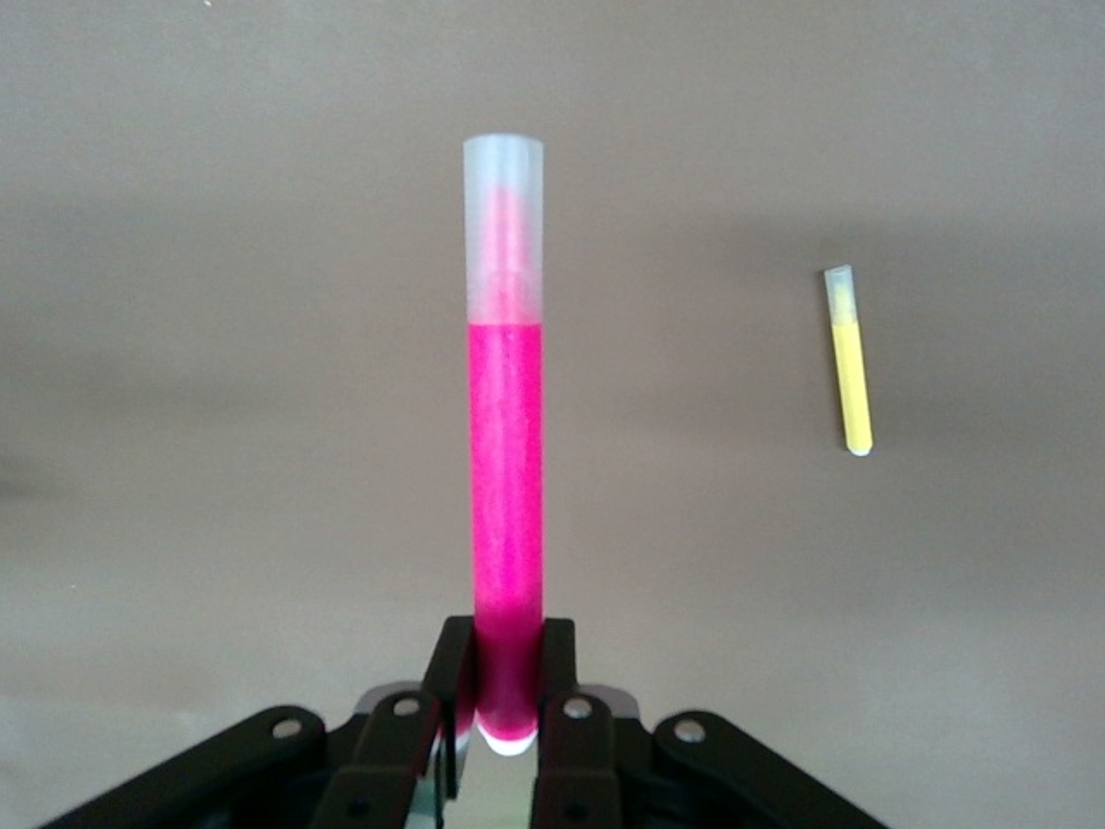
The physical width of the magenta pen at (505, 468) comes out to 1.5 centimeters.
